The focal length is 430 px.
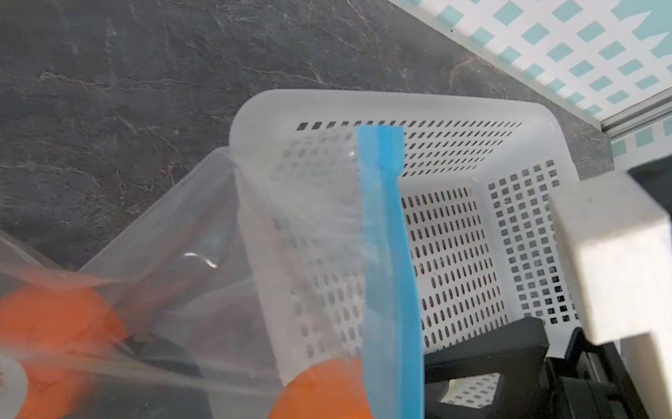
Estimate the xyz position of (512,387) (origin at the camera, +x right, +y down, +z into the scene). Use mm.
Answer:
(72, 68, 160)

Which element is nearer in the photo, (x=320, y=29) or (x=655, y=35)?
(x=320, y=29)

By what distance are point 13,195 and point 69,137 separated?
4.5 cm

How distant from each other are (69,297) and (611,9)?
644mm

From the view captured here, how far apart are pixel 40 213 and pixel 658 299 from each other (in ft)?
1.04

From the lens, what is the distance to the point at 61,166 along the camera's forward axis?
0.996 ft

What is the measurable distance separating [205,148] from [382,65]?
206 millimetres

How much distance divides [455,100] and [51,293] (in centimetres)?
28.8

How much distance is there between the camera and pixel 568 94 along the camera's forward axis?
69.7 centimetres

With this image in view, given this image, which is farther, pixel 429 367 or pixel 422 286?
pixel 422 286

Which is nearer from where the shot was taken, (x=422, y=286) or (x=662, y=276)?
(x=662, y=276)

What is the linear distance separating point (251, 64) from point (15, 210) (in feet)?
0.61

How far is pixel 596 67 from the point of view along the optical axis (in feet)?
2.09

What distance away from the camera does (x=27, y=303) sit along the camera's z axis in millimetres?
265

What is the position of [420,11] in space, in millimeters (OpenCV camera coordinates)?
(108, -226, 548)

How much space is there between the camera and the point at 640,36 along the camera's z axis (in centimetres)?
57.4

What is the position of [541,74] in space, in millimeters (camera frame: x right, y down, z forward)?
(327, -200, 657)

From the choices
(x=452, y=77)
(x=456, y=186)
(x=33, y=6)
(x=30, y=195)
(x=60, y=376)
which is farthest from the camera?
(x=452, y=77)

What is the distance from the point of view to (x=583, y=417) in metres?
0.12

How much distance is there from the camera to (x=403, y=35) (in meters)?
0.49

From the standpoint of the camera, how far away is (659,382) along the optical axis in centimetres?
9.0

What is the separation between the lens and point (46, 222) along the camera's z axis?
0.955 feet

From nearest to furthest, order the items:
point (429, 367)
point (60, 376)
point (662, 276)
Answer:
point (662, 276) < point (429, 367) < point (60, 376)
